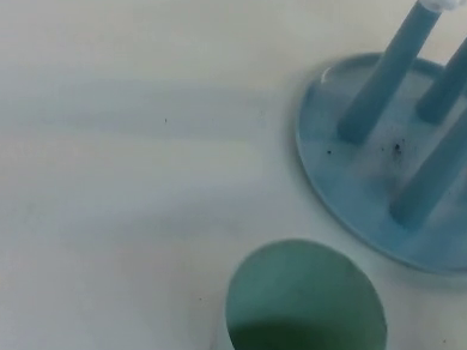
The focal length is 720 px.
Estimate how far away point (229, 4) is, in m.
0.591
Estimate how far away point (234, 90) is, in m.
0.532
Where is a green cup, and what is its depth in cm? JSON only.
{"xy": [301, 338], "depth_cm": 39.6}
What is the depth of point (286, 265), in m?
0.361
